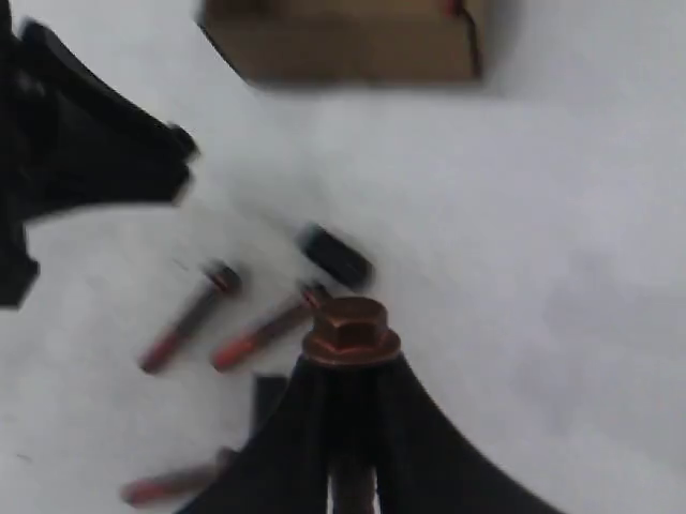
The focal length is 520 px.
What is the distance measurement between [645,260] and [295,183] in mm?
159

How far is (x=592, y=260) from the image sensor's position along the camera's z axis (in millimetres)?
229

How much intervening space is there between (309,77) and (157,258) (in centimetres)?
11.7

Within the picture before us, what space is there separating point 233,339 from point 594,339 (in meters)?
0.158

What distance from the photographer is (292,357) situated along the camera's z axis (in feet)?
0.788

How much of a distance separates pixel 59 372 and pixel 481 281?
0.672ft

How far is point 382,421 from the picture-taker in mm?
91

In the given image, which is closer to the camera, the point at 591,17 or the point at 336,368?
the point at 336,368

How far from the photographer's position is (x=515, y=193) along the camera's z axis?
24.0cm

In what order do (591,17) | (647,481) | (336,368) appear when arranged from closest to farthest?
(336,368), (647,481), (591,17)

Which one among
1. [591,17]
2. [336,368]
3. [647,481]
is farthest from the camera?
[591,17]

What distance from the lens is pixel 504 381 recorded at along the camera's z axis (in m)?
0.224

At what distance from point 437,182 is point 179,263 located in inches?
5.13

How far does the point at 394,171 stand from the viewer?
25.0 centimetres

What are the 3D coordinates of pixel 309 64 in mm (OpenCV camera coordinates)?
(-18, -82, 256)

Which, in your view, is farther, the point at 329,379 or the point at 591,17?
the point at 591,17

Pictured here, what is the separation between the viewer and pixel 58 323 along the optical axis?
0.261 meters

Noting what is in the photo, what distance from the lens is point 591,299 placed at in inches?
8.87

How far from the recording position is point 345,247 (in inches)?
9.57

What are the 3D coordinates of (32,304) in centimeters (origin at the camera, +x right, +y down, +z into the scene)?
(-15.6, 3.5, 26.5)

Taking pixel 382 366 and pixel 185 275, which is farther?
pixel 185 275

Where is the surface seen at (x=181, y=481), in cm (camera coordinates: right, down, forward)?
(-7.2, 10.9, 23.4)

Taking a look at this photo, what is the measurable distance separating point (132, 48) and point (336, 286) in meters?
0.168
